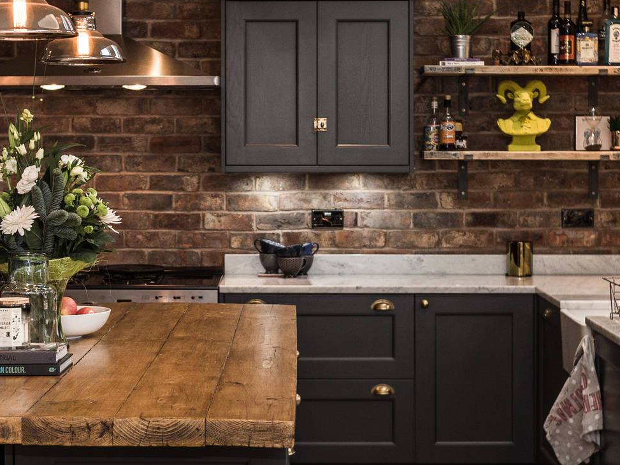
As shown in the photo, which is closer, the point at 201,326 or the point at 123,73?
the point at 201,326

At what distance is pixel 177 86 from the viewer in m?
5.17

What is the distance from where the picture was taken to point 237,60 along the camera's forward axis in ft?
16.8

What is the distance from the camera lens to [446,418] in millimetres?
5023

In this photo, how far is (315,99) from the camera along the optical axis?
16.9ft

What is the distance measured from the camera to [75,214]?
2.88 metres

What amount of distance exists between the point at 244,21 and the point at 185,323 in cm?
198

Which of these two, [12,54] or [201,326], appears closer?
[201,326]

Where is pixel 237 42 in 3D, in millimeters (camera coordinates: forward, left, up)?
(5116, 330, 855)

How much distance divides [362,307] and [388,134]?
0.81 metres

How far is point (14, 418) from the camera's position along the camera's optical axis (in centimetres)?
217

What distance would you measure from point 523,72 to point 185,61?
1.56 meters

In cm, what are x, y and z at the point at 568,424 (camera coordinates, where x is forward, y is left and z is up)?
(403, -89, -66)

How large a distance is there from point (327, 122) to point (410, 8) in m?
0.62

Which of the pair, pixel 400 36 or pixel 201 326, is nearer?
pixel 201 326

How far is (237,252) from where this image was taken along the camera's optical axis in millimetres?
5499

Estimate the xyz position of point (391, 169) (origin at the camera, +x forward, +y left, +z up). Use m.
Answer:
(5.20, -0.36, 0.28)

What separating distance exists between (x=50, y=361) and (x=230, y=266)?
111 inches

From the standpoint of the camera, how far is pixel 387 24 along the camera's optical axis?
514cm

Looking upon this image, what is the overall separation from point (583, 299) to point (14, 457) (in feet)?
9.07

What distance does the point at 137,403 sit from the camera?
232 cm
